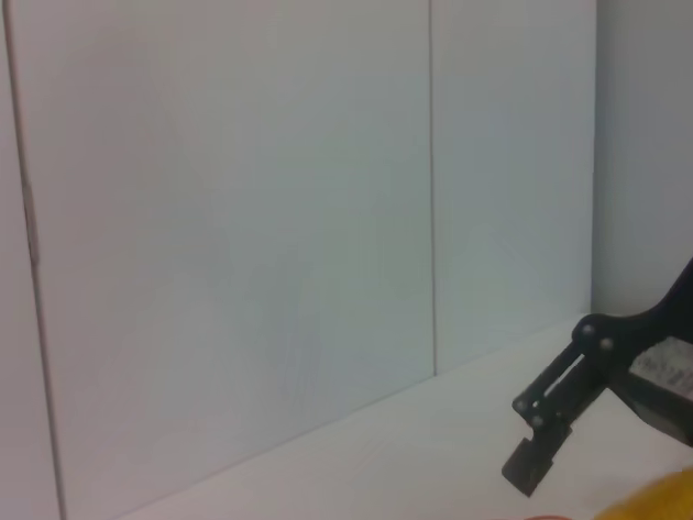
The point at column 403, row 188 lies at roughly 61.7 centimetres from the camera.
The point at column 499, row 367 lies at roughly 71.7 centimetres from the camera.
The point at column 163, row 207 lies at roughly 43.9 centimetres from the camera.
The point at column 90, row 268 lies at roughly 40.8 centimetres from the camera.
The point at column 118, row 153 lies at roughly 41.3 centimetres from the camera.
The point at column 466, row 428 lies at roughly 56.5 centimetres from the camera.
